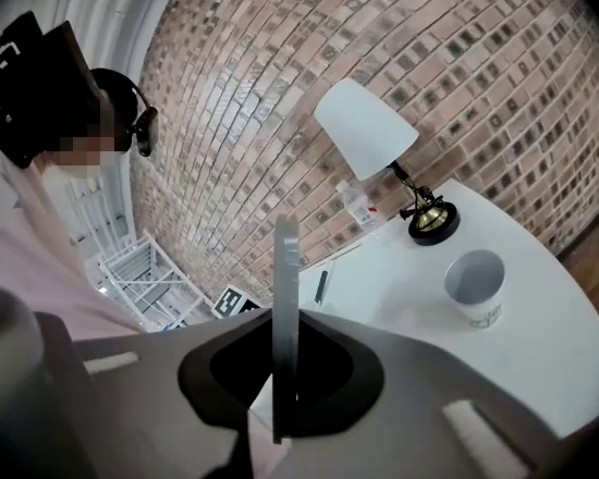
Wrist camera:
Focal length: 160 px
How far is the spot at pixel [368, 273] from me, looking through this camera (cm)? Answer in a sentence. The distance from the camera to the spot at pixel [368, 273] is 43.2 centimeters.
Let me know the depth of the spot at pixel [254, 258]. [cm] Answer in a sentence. Measured from the camera, the spot at pixel [254, 258] is 92.9 centimeters away.
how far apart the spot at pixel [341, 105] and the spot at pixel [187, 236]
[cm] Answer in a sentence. A string stretched from the spot at pixel [341, 105] to the spot at pixel [187, 236] would measure 129.5 centimeters.
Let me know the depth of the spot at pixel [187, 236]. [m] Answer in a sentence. Looking through the camera, the spot at pixel [187, 236] is about 1.109 meters away.
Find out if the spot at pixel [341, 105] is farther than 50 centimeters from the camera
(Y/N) N
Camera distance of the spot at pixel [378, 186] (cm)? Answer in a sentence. The spot at pixel [378, 186] lies at roughly 50.0 centimeters from the camera.
